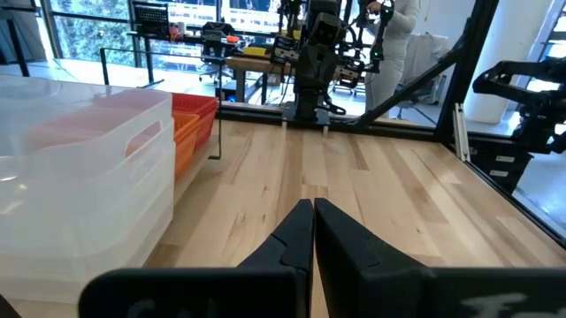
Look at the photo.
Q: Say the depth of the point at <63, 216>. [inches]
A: 6.8 in
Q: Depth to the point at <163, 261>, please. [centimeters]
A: 31.4 cm
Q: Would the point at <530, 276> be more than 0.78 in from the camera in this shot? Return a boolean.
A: true
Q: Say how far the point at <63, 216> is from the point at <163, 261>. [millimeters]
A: 161 mm
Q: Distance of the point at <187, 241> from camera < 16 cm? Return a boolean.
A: false
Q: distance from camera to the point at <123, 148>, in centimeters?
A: 19.1 cm
